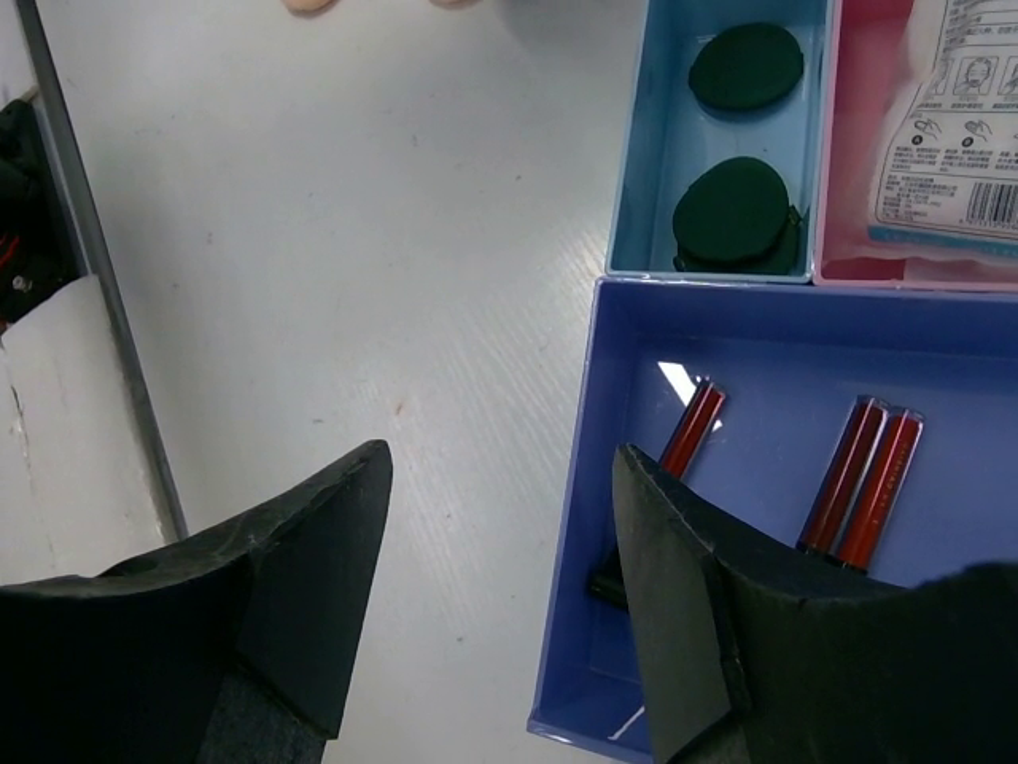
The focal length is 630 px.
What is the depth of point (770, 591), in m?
0.063
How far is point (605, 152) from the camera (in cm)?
33.3
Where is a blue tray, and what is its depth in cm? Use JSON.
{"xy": [792, 350], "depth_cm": 27.5}
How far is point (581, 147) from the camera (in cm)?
33.9
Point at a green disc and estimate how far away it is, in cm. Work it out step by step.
Position in the image: (748, 67)
Edges: (695, 93), (796, 43)
Size in the image = sqrt((796 - 695)^2 + (93 - 43)^2) = 113 px
Actual size: about 5.1 cm
Distance from the camera = focal length * actual size / size in the image = 630 * 5.1 / 113 = 28.4 cm
